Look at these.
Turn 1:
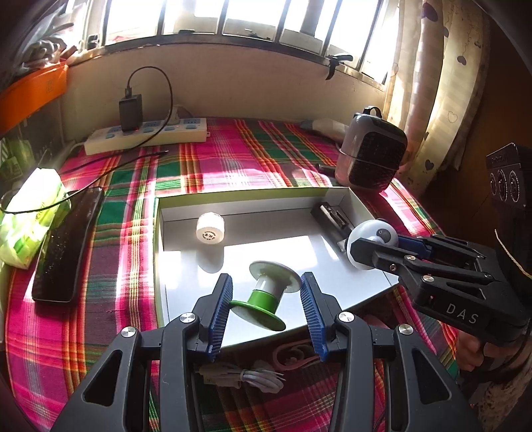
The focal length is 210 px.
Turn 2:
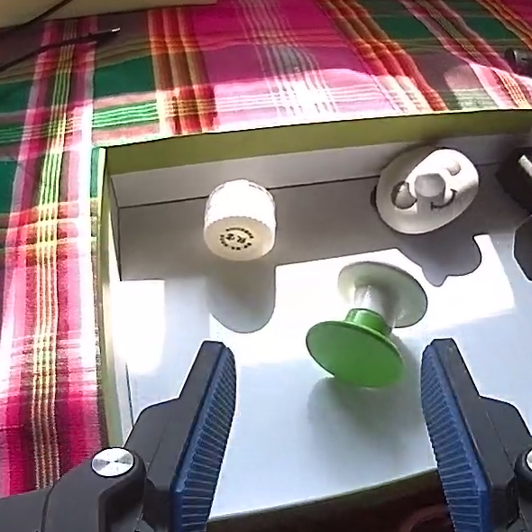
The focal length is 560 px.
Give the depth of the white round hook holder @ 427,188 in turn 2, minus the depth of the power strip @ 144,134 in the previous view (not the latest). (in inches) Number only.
-2.7
